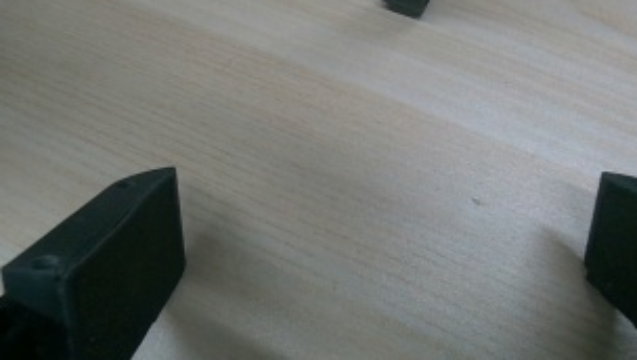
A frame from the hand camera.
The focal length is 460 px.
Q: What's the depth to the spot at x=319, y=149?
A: 4.0 inches
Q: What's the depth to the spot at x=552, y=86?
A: 4.2 inches
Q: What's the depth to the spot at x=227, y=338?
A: 3.4 inches
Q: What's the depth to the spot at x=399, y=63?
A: 4.4 inches
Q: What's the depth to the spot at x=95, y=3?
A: 5.0 inches
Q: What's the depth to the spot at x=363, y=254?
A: 3.6 inches
